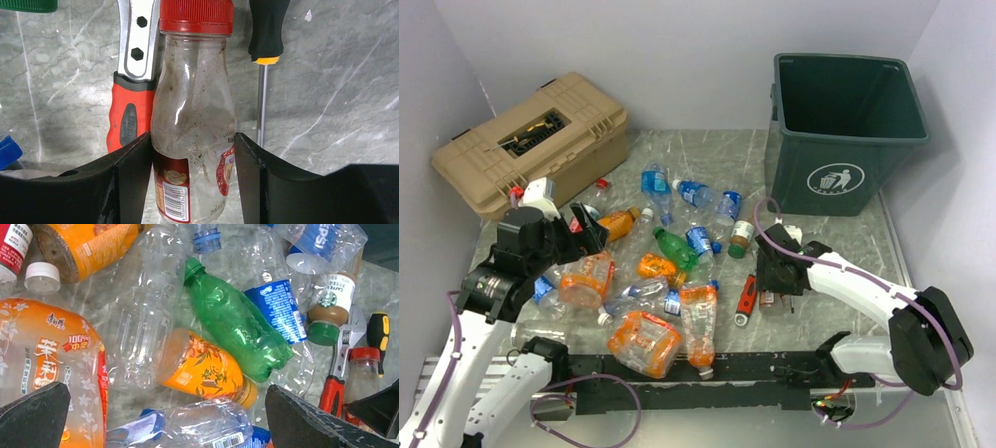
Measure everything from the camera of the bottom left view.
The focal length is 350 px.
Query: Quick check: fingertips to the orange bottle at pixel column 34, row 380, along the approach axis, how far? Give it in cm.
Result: 6.5
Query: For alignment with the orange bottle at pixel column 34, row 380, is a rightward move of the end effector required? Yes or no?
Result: no
